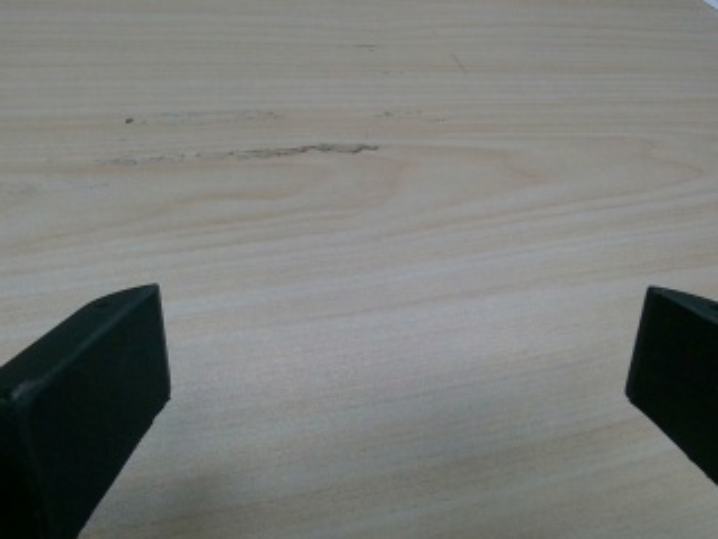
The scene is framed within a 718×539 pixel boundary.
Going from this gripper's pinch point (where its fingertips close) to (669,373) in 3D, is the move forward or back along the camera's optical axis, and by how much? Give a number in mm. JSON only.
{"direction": "back", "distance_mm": 38}

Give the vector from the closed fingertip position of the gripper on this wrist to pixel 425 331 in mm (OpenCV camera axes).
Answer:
(10, 10, 26)

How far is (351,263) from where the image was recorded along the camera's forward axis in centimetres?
15.2

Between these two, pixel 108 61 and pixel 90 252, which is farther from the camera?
pixel 108 61

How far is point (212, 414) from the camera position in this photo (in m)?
0.117

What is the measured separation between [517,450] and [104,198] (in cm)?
14.3

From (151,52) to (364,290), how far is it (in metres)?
0.154

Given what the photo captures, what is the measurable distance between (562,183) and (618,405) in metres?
0.093

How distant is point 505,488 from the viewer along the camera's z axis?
0.114 m

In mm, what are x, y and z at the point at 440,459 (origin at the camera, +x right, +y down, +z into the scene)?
(20, 45, 117)

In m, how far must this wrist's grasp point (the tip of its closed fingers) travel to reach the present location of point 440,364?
0.030

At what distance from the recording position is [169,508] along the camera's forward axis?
0.103 m

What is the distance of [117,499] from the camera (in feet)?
0.336

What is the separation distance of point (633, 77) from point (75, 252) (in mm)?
274

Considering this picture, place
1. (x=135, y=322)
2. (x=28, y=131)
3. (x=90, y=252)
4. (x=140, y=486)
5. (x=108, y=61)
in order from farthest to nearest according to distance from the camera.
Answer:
(x=108, y=61)
(x=28, y=131)
(x=90, y=252)
(x=140, y=486)
(x=135, y=322)

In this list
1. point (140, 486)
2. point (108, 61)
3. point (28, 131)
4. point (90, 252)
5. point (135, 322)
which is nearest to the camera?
point (135, 322)

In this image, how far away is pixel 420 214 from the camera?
17.0 cm

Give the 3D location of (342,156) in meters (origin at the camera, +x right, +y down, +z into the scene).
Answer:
(-0.006, -0.043, 0.184)

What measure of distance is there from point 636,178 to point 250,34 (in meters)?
0.186

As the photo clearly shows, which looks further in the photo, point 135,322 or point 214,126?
point 214,126

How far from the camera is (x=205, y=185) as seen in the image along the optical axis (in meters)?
0.166

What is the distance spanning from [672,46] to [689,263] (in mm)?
191

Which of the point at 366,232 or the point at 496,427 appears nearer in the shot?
the point at 496,427

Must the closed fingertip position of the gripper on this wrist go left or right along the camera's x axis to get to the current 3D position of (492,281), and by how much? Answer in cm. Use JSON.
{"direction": "right", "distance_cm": 3.4}

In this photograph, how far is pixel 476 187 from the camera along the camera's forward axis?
183 millimetres

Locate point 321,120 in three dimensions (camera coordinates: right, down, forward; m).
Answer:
(-0.015, -0.060, 0.197)

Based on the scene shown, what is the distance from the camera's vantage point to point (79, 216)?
150mm
